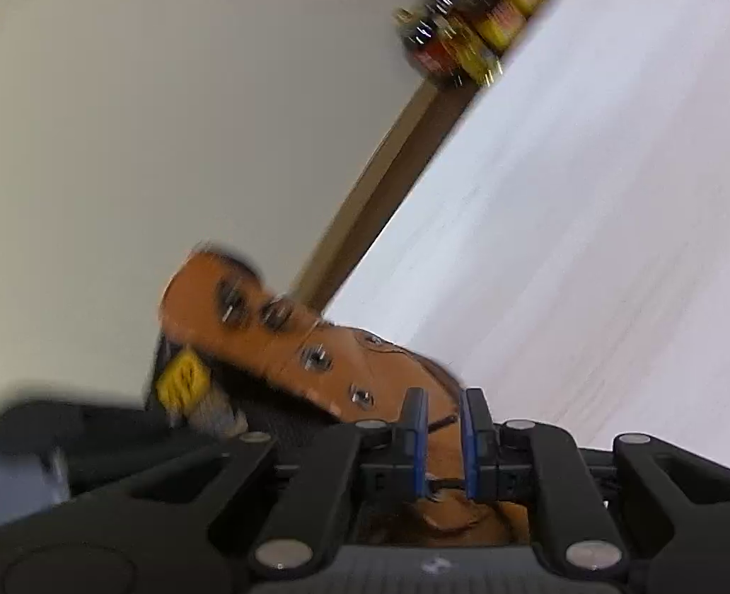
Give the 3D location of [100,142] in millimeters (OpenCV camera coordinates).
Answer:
(-822, -453, 1411)

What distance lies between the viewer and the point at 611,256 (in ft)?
1.026

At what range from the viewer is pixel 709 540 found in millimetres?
49

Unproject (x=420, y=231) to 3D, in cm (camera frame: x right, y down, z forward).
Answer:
(5.3, -6.2, 50.0)

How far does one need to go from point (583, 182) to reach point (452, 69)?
156.5cm

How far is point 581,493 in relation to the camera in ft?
0.219

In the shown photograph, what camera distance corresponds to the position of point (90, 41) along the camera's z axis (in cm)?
128.4

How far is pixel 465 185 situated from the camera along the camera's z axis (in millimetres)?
472

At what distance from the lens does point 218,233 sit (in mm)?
1677

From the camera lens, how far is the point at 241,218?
5.556ft

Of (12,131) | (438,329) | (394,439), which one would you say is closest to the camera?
(394,439)

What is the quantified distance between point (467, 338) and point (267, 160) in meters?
1.403

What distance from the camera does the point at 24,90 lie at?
1245 mm

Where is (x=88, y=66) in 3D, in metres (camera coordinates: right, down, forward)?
(-0.851, -0.667, 1.309)

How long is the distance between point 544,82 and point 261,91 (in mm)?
1309

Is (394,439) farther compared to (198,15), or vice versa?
(198,15)

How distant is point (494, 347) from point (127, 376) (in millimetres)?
1640

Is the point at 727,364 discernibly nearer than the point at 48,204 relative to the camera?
Yes

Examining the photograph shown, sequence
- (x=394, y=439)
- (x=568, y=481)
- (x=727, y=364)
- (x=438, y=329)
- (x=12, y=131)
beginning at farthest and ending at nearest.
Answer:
(x=12, y=131)
(x=438, y=329)
(x=727, y=364)
(x=394, y=439)
(x=568, y=481)

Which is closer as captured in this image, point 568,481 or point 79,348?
point 568,481

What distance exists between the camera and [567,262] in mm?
343

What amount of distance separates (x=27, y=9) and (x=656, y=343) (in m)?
1.733

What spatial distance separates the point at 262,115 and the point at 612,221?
57.48 inches
